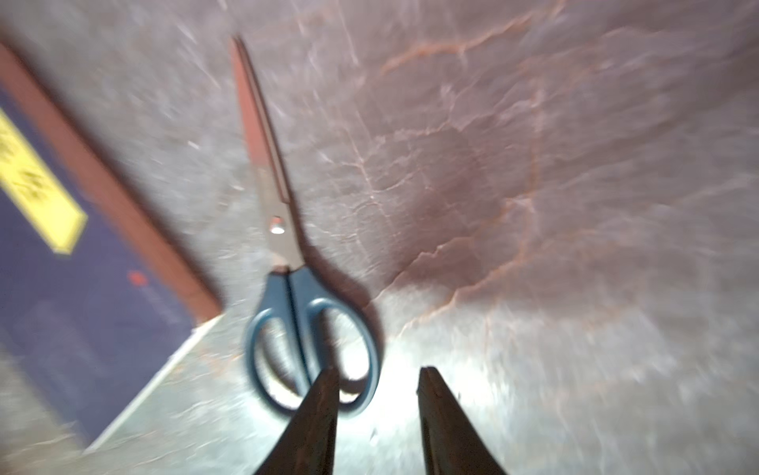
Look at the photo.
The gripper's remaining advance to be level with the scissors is 3.5 centimetres.
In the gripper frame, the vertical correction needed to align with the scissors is 0.8 centimetres up.
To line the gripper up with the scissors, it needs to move 3.7 centimetres left.
